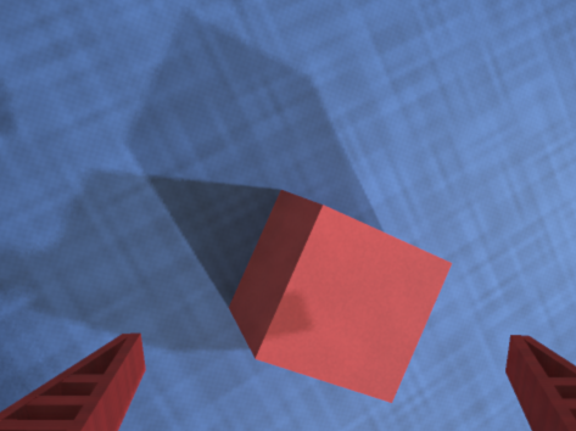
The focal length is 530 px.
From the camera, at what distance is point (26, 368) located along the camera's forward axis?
0.141 m

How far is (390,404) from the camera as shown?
172mm

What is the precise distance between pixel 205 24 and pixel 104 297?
0.252 feet

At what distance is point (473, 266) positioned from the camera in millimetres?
173

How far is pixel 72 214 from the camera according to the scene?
0.139 m

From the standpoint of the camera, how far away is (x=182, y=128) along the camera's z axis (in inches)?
5.62

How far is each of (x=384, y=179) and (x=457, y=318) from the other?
0.054 metres

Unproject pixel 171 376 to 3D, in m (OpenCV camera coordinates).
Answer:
(-0.032, 0.045, 0.152)

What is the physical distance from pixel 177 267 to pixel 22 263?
38mm

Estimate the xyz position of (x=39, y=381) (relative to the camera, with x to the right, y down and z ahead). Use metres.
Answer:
(-0.064, 0.043, 0.143)

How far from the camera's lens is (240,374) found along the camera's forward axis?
0.157m

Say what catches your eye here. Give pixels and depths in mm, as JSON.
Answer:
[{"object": "cube", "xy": [335, 297], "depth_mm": 121}]

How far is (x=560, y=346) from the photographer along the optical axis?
0.188 m

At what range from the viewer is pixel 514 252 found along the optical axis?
0.177 metres
